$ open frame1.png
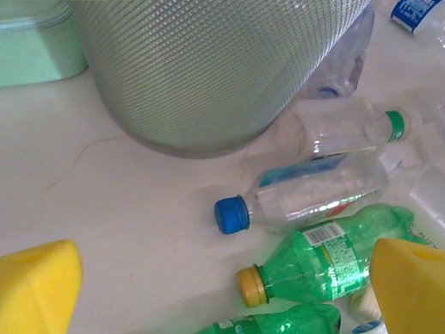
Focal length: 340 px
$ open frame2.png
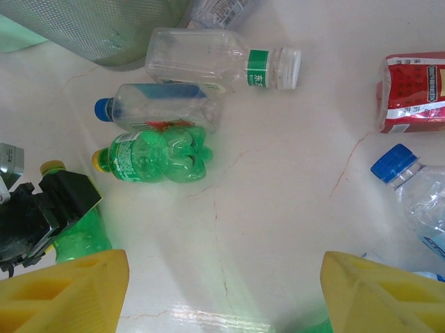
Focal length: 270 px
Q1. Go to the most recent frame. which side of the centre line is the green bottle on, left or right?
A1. Left

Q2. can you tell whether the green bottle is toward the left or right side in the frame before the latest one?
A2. Right

